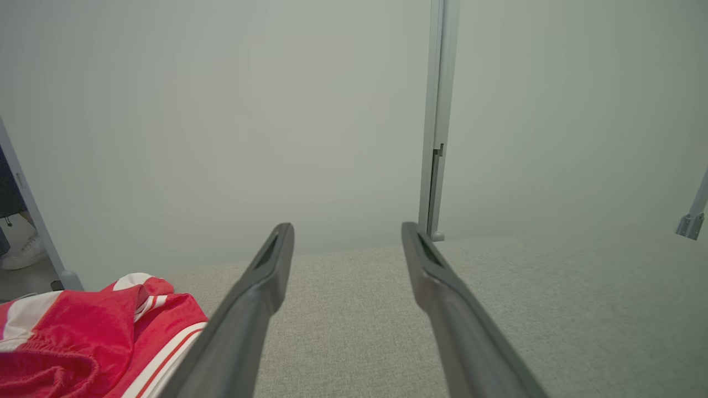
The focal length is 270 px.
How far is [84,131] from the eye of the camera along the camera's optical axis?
562 millimetres

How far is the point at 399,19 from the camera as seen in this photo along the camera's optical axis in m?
0.592

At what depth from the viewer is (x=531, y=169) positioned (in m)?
0.786

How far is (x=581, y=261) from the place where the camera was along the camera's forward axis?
15.93 inches

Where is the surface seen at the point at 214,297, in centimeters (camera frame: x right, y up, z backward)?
(-19.1, -11.9, -36.1)

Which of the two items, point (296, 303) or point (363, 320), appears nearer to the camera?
point (363, 320)

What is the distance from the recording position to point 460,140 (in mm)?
723

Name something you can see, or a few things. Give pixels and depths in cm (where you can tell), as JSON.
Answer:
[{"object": "shoe", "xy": [21, 254]}, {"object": "garment", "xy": [94, 336], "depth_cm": 23.1}]

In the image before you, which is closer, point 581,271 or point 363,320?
point 363,320

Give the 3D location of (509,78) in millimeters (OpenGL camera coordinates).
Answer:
(394, 334, -684)

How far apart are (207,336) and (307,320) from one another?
26.8 cm

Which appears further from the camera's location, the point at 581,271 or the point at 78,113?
the point at 78,113

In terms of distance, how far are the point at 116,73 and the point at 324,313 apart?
2.127ft

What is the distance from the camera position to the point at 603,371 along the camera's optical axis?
0.760 feet

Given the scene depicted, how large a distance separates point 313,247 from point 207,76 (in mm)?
476

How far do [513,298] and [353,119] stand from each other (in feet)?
1.642

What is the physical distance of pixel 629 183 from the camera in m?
0.857

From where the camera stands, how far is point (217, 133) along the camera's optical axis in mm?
611
